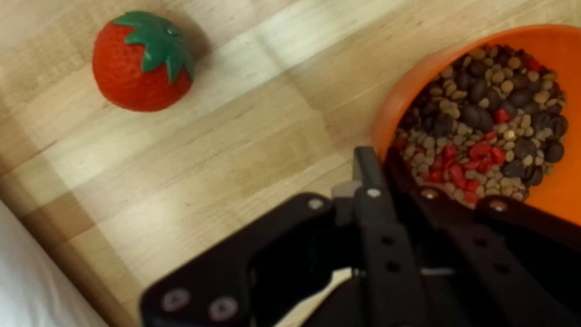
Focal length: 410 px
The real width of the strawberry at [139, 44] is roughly 43 millimeters.
